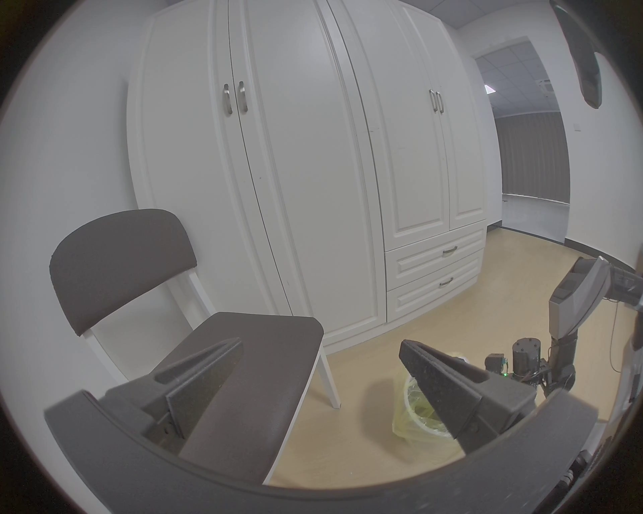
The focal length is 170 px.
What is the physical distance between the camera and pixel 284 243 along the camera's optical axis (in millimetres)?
543

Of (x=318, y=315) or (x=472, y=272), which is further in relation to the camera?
(x=472, y=272)

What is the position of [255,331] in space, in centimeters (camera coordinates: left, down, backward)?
(15.5, 17.4, -38.0)

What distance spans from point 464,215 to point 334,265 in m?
0.739

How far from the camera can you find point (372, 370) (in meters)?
0.641

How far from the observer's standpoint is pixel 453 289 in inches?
34.08

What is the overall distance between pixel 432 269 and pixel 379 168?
21.43 inches

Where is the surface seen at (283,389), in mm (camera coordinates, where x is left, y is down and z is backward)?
(61, 211, -235)

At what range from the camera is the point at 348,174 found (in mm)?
527

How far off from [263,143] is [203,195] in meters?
0.231

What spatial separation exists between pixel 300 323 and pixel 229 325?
20.1cm

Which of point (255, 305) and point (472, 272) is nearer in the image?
point (255, 305)

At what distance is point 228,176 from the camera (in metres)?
0.439

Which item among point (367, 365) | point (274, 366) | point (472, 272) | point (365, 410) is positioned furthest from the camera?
point (472, 272)

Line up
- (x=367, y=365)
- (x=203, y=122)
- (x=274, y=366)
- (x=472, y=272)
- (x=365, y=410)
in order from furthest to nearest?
(x=472, y=272), (x=367, y=365), (x=365, y=410), (x=203, y=122), (x=274, y=366)

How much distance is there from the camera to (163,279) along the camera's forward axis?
35.8 cm

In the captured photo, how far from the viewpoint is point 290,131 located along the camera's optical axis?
1.452 ft

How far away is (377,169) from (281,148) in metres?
0.324

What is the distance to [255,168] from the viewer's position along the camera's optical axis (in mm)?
452

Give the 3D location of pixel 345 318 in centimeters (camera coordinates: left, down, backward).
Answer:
(-10.3, 25.5, -70.7)

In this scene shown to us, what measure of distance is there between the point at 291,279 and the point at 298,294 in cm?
6.4

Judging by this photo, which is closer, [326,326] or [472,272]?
[326,326]

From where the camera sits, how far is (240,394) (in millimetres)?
228
